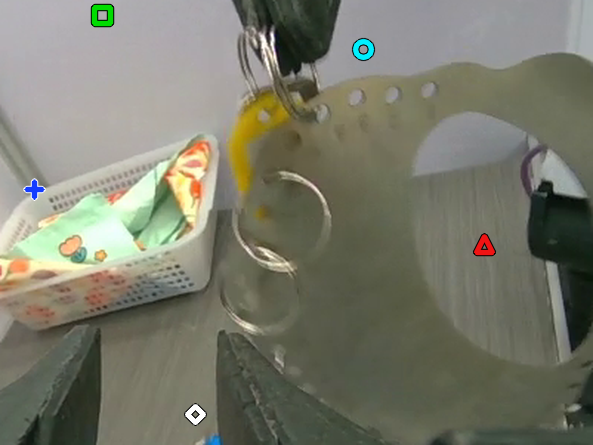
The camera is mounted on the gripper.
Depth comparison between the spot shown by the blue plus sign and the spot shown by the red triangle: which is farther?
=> The spot shown by the blue plus sign
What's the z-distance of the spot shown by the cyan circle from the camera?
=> Around 81.8 cm
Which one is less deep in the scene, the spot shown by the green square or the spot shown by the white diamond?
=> The spot shown by the white diamond
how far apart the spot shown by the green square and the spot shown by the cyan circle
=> Around 34.1 cm
